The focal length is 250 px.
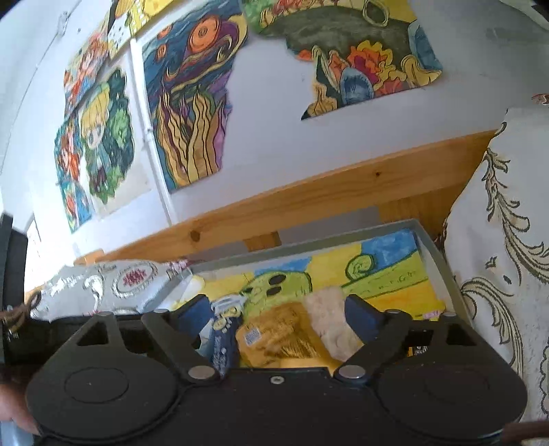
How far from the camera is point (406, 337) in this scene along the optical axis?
0.237 feet

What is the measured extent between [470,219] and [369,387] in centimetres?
19.1

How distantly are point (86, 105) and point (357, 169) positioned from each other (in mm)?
742

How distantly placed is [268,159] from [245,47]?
206mm

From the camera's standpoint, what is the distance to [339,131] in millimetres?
345

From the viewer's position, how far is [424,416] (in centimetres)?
3.7

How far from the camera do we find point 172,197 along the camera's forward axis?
474 mm

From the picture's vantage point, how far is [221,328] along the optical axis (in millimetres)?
249

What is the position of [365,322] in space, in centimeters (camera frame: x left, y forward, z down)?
(-3.8, 10.1, 3.7)

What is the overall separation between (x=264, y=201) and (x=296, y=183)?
5.1cm

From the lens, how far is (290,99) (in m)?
0.354

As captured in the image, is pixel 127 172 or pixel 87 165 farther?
pixel 87 165

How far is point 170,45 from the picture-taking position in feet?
1.269

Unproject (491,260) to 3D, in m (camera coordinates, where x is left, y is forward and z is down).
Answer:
(-0.151, 0.133, 0.017)

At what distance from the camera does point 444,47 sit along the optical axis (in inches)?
9.61

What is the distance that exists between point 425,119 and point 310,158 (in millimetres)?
187

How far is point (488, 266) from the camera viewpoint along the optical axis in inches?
5.24

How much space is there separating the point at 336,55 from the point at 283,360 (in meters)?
0.396

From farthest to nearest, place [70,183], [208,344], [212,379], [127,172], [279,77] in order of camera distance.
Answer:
[70,183] → [127,172] → [279,77] → [208,344] → [212,379]

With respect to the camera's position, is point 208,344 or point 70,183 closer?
point 208,344

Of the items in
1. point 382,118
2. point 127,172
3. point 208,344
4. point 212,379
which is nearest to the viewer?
point 212,379

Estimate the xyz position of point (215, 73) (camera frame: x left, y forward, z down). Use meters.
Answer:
(0.110, 0.378, -0.287)

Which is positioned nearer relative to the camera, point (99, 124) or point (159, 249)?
point (159, 249)
